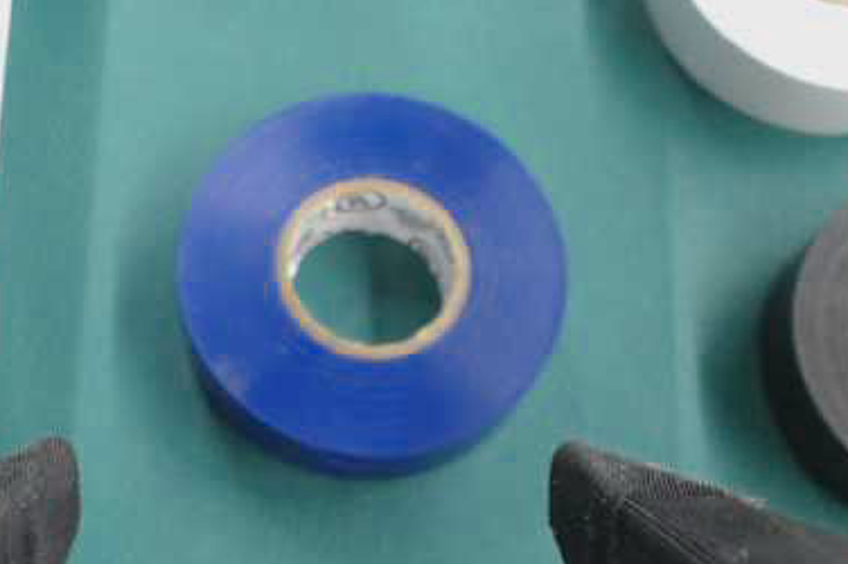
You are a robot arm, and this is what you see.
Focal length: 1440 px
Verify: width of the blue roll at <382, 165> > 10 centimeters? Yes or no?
No.

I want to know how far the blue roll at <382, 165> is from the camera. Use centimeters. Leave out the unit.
27.7

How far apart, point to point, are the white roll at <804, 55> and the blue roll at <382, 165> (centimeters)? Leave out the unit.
9.0

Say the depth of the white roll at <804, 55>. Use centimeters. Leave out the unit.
28.8

